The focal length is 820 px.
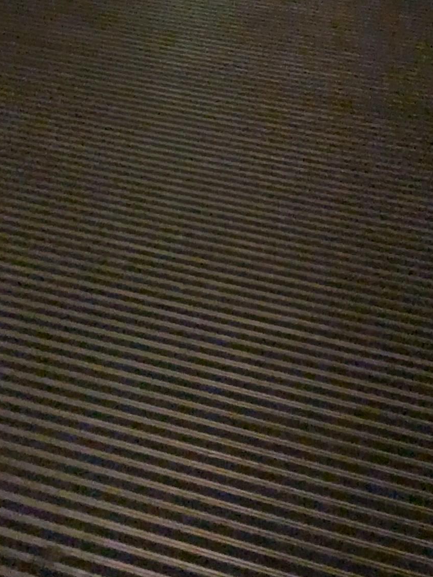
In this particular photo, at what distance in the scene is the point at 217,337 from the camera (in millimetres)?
1724

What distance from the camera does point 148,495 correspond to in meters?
1.44

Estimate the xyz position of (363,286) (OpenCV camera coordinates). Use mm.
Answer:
(328, -4, 1869)

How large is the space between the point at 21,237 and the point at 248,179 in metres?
0.61

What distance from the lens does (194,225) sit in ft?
6.51

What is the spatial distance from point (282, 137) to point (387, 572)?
50.0 inches

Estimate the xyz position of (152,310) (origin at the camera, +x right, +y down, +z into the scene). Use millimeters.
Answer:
(-138, 47, 1770)

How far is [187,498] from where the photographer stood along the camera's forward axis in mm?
1443

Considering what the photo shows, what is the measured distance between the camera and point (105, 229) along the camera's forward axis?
1953mm

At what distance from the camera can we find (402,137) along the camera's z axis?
233 cm

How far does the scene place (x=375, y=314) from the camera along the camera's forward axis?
1.81 meters

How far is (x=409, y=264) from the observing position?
6.35 ft

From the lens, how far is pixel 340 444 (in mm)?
1548

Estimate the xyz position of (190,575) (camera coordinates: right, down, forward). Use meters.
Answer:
(-0.04, 0.46, 1.34)

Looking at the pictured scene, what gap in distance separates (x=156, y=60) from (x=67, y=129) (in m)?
0.47

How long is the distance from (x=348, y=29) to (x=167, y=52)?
0.65 meters
